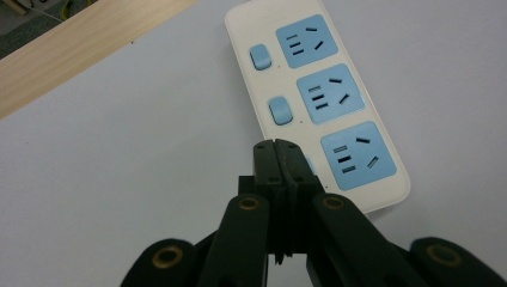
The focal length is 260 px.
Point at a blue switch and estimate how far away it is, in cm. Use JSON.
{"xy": [261, 59], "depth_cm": 17.6}
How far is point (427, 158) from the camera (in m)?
0.173
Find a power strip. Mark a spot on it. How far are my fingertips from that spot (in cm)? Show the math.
Where the fingertips would meet: pixel (277, 158), depth: about 11.2 cm
Power strip: pixel (316, 111), depth: about 16.2 cm
Ahead = object depth - fingertip depth = 16.2 - 11.2 = 5.0 cm
Right of the fingertips: about 2.9 cm
Down from the fingertips: about -2.6 cm
Straight-line distance = sqrt(ahead^2 + right^2 + down^2) = sqrt(5.0^2 + 2.9^2 + (-2.6)^2) = 6.3 cm
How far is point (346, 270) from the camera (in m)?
0.053
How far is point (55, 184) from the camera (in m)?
0.210
